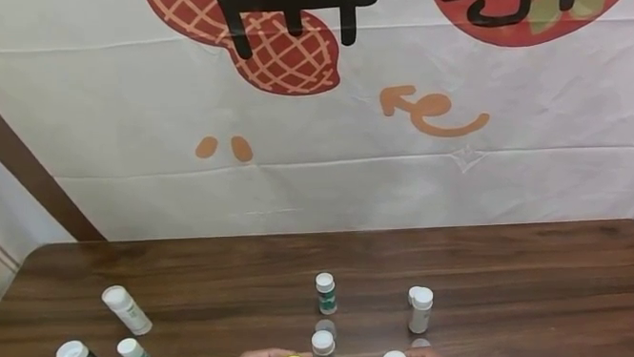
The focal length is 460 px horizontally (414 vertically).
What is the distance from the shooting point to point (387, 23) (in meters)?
0.50

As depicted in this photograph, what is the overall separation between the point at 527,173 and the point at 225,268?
0.48 metres

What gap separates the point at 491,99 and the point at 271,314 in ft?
1.43

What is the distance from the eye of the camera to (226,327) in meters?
0.63

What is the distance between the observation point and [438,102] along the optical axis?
568 millimetres

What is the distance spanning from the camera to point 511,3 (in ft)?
1.57

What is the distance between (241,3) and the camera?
0.48 metres

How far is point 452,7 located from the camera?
19.01 inches

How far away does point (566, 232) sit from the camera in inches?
28.17

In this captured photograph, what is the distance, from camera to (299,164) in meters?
0.64

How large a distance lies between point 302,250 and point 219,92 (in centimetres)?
30.9

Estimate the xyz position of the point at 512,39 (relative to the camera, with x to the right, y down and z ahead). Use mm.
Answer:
(221, -175, 503)

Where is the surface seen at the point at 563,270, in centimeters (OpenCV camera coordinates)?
(37.6, 15.6, 65.0)

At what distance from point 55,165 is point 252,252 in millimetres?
286

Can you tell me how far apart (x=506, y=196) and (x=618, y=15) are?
1.019 feet

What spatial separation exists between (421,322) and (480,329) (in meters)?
0.10

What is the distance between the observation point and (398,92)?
0.56 metres

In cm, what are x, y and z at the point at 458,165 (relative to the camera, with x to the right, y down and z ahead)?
(20.5, -2.1, 64.6)
